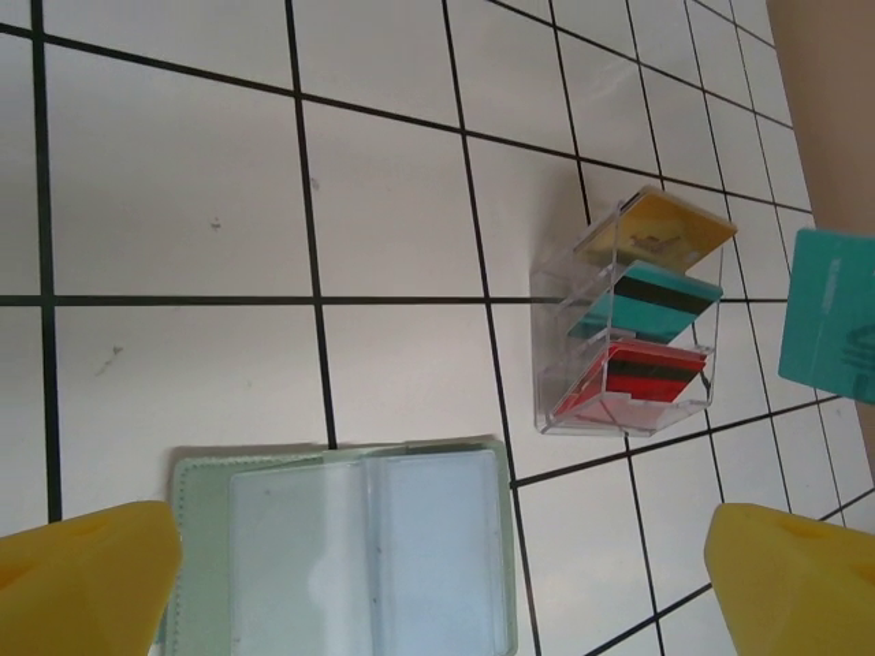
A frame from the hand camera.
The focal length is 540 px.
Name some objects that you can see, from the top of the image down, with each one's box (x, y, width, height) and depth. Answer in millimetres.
yellow card: [576, 186, 161, 87]; 290 mm
teal card: [569, 261, 153, 83]; 301 mm
red card: [555, 339, 150, 75]; 295 mm

